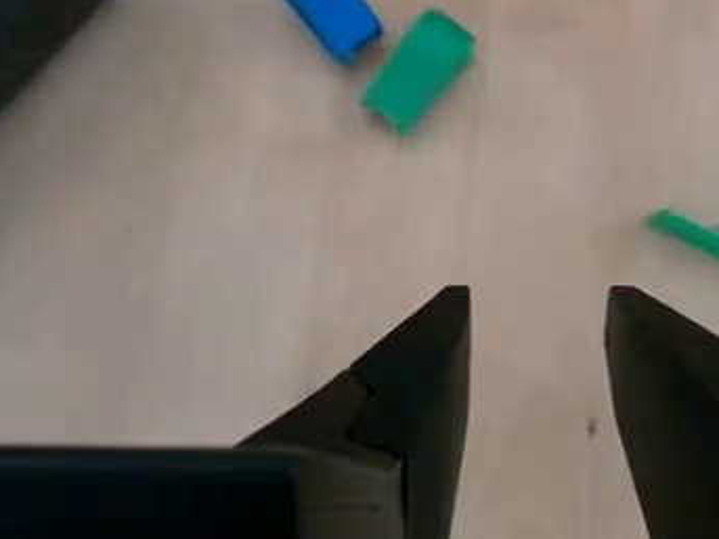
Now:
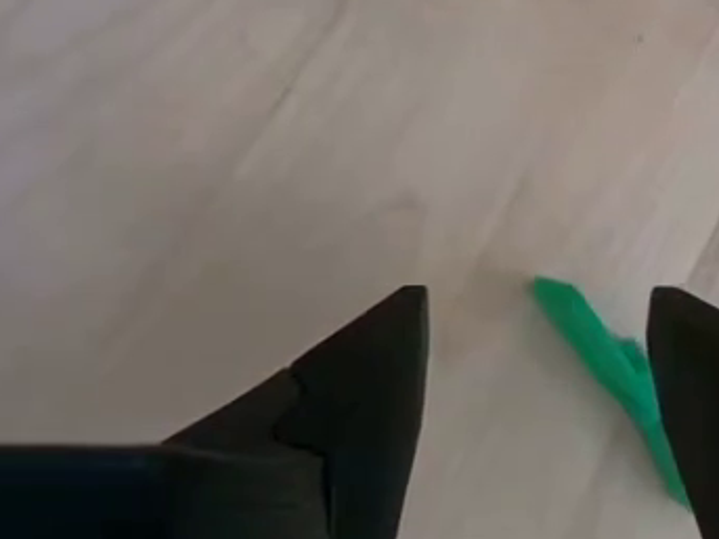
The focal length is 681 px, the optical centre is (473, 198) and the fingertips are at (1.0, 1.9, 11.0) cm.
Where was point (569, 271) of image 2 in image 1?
[668, 201]
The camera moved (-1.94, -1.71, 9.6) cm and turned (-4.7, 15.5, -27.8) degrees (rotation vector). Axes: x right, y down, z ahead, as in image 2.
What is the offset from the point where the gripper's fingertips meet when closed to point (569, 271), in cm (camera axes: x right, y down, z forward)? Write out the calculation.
In image 1: (668, 201)
Lens distortion: small
Without the rotation = (668, 201) rotated by (4.7, -15.5, 27.8) degrees = (476, 192)
Shift in x = 476 − 569 = -93 px
Pixels from centre = 476 − 473 = 3 px
Depth = (focal length × move right − pixels from centre × move ahead) / shift = (681 × (-1.94) − 3 × 9.6) / (-93) = (-1321.14 − 28.8) / (-93) = -1349.94 / (-93) = 14.5 cm
Right of the camera = (x − centre x) × depth / focal length = (569 − 473) × 14.5 / 681 = 2.0 cm
Down from the camera = (y − centre y) × depth / focal length = (271 − 198) × 14.5 / 681 = 1.6 cm
Offset = (right, down, depth) − fingertips = (2.0, 1.6, 14.5) − (1.0, 1.9, 11.0) = (1.0, -0.3, 3.5) cm
Between the fingers? no
